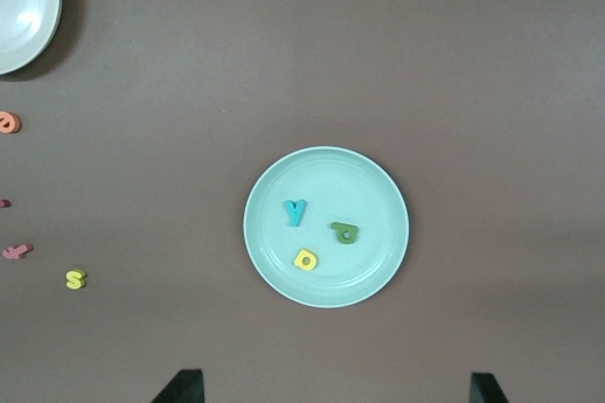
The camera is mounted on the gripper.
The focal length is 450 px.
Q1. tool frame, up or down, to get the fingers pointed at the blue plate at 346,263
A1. down

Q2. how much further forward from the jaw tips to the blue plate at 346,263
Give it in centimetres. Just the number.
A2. 40.6

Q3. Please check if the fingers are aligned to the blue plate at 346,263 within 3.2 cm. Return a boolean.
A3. false

